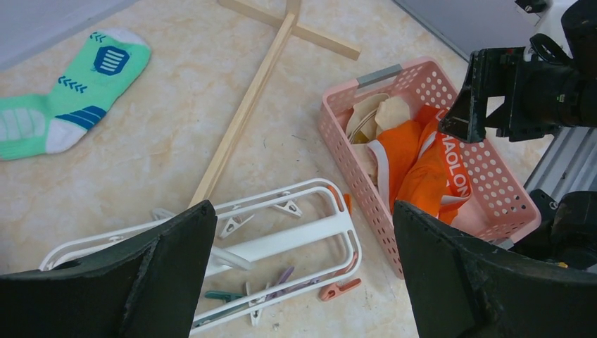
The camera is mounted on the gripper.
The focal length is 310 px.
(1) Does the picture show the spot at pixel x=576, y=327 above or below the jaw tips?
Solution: below
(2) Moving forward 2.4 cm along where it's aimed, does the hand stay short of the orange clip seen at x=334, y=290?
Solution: yes
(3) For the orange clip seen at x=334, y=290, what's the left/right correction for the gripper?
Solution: 4.1 cm right
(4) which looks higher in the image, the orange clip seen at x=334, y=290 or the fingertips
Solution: the fingertips
